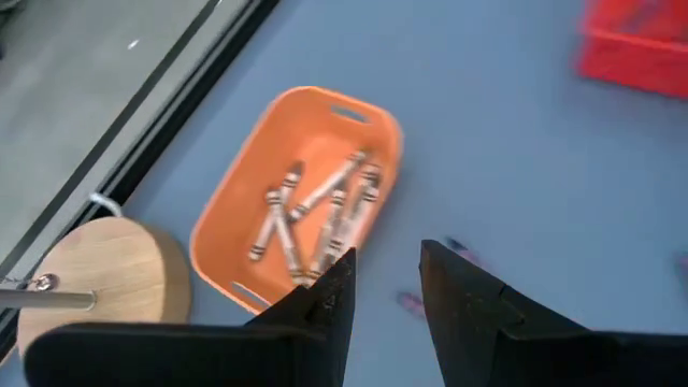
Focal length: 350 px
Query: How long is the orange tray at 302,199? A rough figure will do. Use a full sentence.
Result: The span of the orange tray at 302,199 along its longest direction is 16 cm.
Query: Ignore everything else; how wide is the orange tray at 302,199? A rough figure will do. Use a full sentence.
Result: The physical width of the orange tray at 302,199 comes out to 11 cm.
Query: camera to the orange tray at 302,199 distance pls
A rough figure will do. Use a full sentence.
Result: From where the picture was taken, the orange tray at 302,199 is about 29 cm away.
